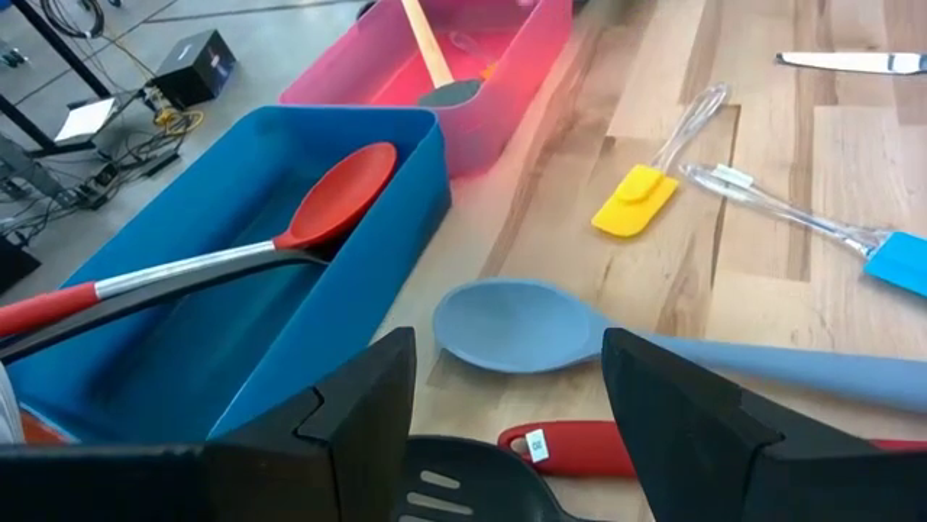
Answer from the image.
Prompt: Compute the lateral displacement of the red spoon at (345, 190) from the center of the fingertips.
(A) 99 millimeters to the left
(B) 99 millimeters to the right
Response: A

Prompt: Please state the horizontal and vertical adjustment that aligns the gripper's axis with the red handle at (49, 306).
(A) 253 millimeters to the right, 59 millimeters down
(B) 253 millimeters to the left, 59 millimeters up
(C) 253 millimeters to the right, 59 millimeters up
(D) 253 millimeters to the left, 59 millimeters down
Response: D

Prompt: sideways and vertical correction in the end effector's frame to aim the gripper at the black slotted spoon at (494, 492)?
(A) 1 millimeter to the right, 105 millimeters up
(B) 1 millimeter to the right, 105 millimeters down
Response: B

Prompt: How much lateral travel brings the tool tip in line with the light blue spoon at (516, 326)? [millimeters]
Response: 15 millimeters to the right

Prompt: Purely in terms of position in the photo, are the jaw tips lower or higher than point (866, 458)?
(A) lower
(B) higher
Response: B

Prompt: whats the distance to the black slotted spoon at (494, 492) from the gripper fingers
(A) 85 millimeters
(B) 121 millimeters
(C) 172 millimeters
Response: B

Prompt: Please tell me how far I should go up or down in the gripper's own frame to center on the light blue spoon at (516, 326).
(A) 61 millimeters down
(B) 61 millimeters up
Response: A

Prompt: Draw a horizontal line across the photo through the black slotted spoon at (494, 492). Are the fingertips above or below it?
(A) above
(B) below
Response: A

